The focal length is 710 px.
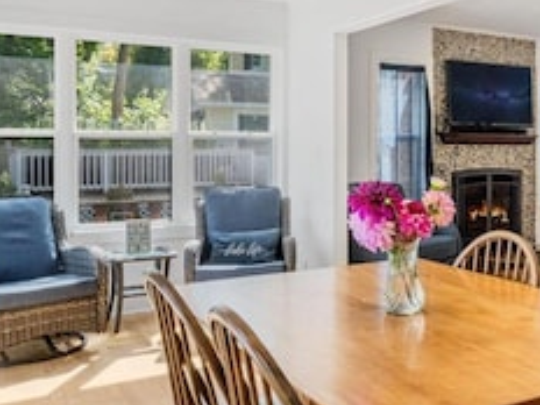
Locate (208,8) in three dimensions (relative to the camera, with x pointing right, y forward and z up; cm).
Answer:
(-44, 568, 151)

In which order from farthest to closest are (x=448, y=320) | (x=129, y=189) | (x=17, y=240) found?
(x=129, y=189), (x=17, y=240), (x=448, y=320)

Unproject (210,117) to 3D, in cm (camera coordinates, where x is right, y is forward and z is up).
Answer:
(-42, 581, 68)

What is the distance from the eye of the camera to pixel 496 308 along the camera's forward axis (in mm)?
1929

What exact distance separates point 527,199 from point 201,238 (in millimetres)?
3457

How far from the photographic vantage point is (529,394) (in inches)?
49.5

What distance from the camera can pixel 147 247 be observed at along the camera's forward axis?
16.8ft

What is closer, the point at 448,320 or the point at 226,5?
the point at 448,320

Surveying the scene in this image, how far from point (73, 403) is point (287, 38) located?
10.8 ft

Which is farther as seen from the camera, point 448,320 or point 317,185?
point 317,185

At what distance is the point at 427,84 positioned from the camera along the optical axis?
6324mm

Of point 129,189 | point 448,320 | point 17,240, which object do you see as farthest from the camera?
point 129,189

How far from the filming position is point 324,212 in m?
5.38

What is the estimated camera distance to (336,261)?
17.6ft

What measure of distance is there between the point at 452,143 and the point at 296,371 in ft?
17.1

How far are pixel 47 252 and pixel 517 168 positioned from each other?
14.1ft

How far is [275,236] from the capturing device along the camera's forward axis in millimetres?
5174

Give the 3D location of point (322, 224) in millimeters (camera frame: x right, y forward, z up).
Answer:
(418, 5428, -163)

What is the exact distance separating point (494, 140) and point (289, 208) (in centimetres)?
234

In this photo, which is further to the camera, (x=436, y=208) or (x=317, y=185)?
(x=317, y=185)

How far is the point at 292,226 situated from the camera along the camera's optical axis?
19.3 ft

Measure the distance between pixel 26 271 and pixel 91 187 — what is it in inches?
37.7

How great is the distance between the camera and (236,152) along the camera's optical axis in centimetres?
591
